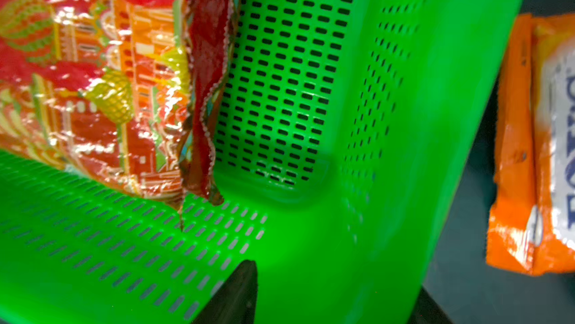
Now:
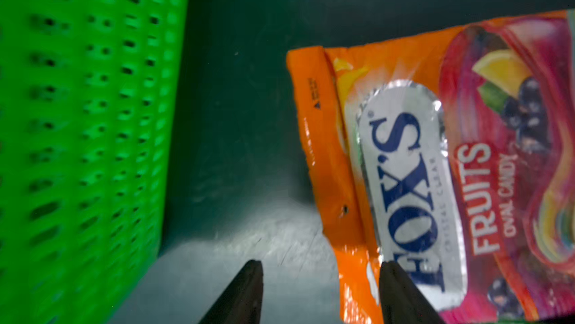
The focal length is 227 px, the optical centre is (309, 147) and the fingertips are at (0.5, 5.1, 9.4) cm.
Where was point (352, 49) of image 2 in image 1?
[550, 18]
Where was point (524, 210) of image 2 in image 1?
out of view
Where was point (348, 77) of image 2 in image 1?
[550, 40]
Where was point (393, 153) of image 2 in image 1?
out of view
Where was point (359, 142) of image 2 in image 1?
[553, 95]
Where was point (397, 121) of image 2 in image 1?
out of view
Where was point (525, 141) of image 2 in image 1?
out of view
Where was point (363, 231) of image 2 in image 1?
[536, 175]
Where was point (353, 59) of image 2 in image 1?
[554, 26]
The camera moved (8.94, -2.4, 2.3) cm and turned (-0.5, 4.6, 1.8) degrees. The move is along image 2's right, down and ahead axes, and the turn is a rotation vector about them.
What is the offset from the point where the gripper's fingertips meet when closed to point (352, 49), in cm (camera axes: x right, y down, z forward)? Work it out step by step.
Same point in image 1: (550, 18)
Lens distortion: small
Without the rotation = (550, 18) rotated by (0.5, -4.6, -1.8) degrees = (511, 19)
Shift in x = 511 - 352 = 159 px
Pixels from centre = 511 - 309 = 202 px
Depth = (focal length · move right - pixels from centre · move ahead) / shift = (227 · 8.94 - 202 · 2.3) / 159 = (2029.38 - 464.6) / 159 = 1564.78 / 159 = 9.8 cm
Right of the camera ≈ 1.8 cm
Down from the camera ≈ -4.0 cm
Offset = (right, down, depth) - fingertips = (1.8, -4.0, 9.8) - (0.5, 5.1, 9.4) = (1.3, -9.1, 0.4) cm
Would the fingertips close on that exact spot? no
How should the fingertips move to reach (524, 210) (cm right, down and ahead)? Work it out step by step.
Same point in image 1: out of view, so can't triangulate
Depth by eye ≈ 8.9 cm
Right of the camera ≈ 8.5 cm
Down from the camera ≈ 2.3 cm
Offset = (right, down, depth) - fingertips = (8.5, 2.3, 8.9) - (0.5, 5.1, 9.4) = (8.0, -2.8, -0.5) cm
Would the fingertips close on that exact spot? no
